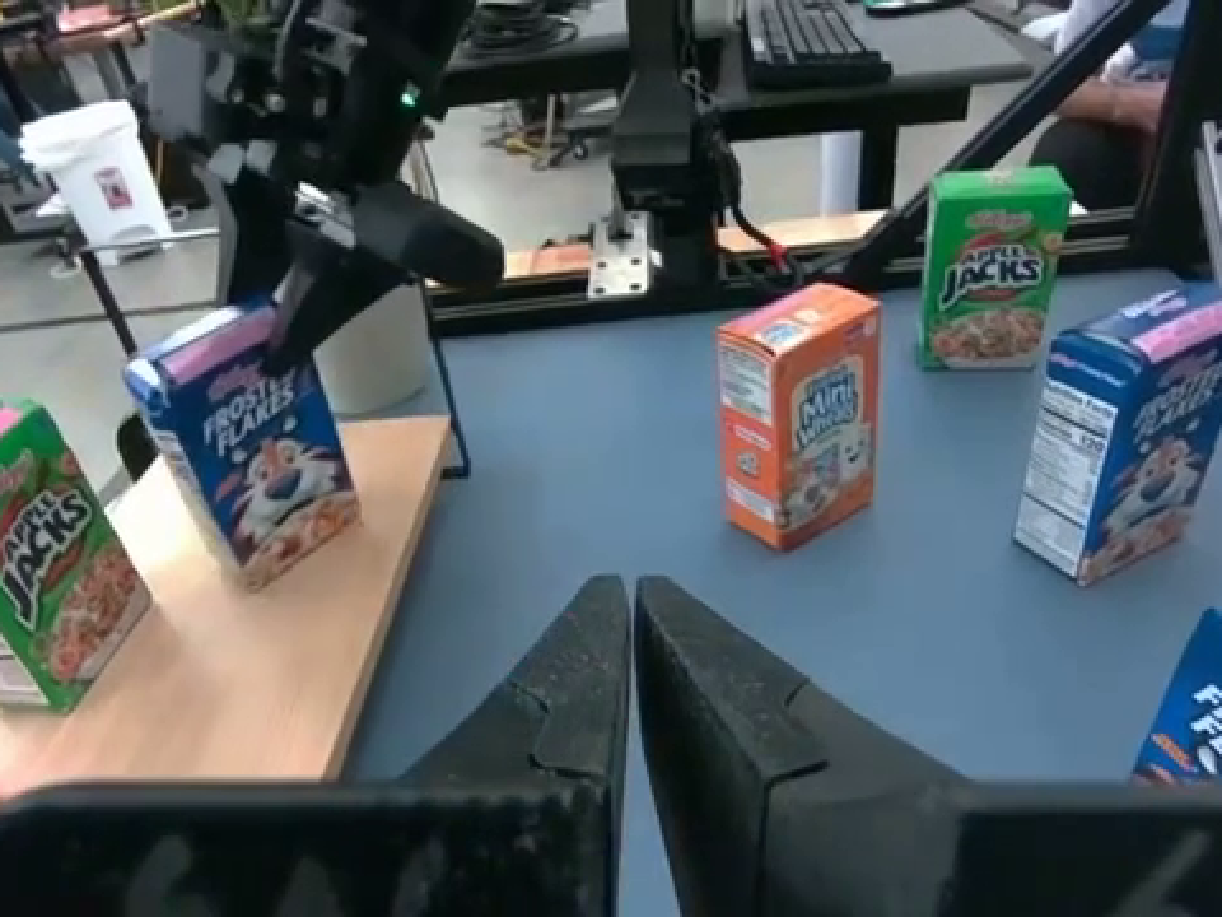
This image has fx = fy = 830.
Suppose another picture is butted against this photo's right edge. Is the blue box at (1144, 368) nearer that shared border than the opposite edge? yes
If the robot turns its camera a little to the left, does the blue box at (1144, 368) move toward the middle of the view? no
Does the orange cereal box at (798, 352) lie within pixel columns width / 2 to width? yes
